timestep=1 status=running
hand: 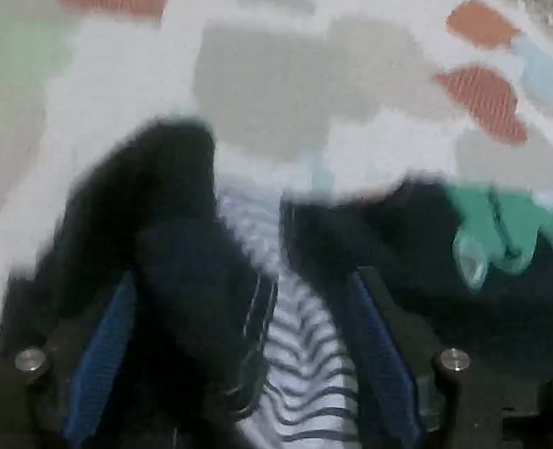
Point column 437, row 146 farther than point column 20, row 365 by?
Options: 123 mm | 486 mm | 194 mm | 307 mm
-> 194 mm
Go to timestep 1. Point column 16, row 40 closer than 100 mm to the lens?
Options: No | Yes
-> No
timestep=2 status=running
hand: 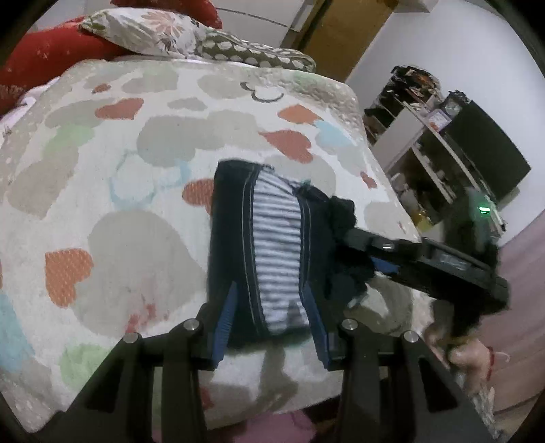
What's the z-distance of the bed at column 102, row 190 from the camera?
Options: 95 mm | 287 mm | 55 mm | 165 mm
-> 165 mm
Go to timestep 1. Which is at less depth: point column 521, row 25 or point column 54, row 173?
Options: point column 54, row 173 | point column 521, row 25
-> point column 54, row 173
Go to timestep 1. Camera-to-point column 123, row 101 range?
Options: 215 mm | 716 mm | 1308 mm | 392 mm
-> 215 mm
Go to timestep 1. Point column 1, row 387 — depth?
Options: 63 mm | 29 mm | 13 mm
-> 63 mm
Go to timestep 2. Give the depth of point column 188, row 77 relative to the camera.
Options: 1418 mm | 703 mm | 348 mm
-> 348 mm
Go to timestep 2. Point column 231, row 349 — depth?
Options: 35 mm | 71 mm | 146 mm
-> 146 mm
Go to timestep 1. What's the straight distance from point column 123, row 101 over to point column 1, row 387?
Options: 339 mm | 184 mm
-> 184 mm
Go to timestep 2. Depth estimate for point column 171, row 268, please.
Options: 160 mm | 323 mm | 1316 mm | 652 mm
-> 160 mm
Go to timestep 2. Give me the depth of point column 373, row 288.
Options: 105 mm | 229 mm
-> 229 mm
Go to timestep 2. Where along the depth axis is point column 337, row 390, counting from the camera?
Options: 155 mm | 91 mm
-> 155 mm
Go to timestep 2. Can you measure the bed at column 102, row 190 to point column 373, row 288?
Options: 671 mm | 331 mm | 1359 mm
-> 331 mm
